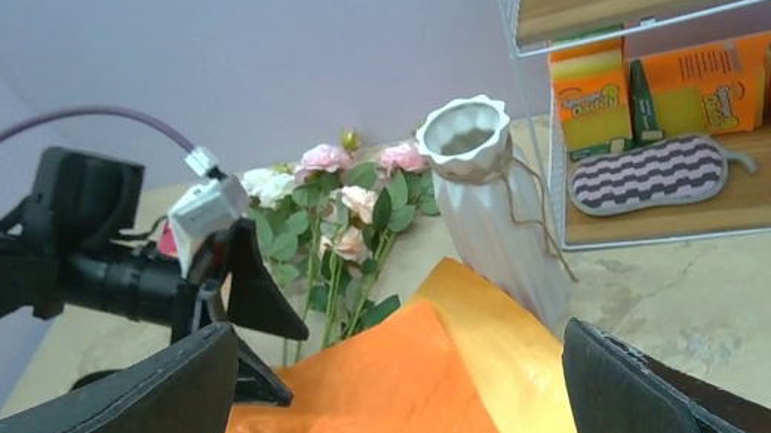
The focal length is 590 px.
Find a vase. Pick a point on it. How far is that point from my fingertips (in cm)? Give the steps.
Where the fingertips would meet: pixel (397, 333), depth ≈ 14.9 cm
Vase: pixel (491, 194), depth ≈ 42.8 cm
Forward = object depth - fingertip depth = 42.8 - 14.9 = 27.9 cm
Right of the fingertips ≈ 6.6 cm
Down from the fingertips ≈ -6.7 cm
Distance = √(forward² + right² + down²) = √(27.9² + 6.6² + (-6.7)²) = 29.4 cm
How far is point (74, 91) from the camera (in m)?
0.878
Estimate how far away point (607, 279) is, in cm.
57.7
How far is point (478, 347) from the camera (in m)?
0.577
